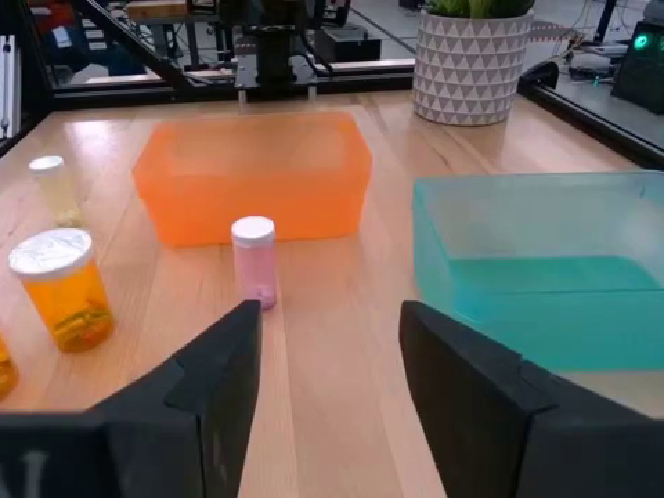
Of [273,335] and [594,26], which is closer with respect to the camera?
[273,335]

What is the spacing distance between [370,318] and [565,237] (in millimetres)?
171

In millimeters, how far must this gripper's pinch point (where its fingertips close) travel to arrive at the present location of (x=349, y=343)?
178

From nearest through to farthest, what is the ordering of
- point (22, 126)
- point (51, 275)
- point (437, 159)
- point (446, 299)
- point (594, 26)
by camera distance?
1. point (51, 275)
2. point (446, 299)
3. point (437, 159)
4. point (22, 126)
5. point (594, 26)

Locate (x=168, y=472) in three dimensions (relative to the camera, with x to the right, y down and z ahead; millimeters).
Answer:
(-18, 24, 47)

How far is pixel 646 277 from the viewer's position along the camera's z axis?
0.34m

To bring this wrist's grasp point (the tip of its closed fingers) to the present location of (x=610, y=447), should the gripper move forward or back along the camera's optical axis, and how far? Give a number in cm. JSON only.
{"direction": "back", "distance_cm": 6.1}

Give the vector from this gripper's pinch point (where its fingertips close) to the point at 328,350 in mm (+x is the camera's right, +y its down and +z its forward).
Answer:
(-4, 44, 169)

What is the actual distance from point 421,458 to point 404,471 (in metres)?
0.01

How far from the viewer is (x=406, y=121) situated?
2.001ft

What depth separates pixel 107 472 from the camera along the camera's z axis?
0.03m

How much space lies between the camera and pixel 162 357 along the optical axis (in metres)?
0.27

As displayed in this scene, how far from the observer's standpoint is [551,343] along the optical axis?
259mm

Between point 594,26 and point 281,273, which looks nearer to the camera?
point 281,273

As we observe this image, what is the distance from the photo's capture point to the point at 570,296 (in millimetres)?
232

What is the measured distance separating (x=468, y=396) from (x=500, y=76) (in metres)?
0.57

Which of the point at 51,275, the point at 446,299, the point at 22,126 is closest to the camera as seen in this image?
the point at 51,275

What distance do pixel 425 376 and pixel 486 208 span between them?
269 mm

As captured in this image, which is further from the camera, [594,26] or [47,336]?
[594,26]

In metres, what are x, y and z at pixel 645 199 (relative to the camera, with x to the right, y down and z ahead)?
(0.226, -0.035, 0.342)

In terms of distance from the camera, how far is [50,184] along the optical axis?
353mm

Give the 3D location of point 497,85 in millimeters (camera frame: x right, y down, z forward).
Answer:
(200, -200, 564)

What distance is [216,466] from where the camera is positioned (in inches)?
2.60

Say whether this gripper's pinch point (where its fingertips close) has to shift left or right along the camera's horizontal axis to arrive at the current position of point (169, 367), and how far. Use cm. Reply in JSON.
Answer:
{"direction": "left", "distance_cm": 2.7}

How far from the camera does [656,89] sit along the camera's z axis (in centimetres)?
300.4

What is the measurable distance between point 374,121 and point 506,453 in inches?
22.87

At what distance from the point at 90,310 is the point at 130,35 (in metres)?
0.51
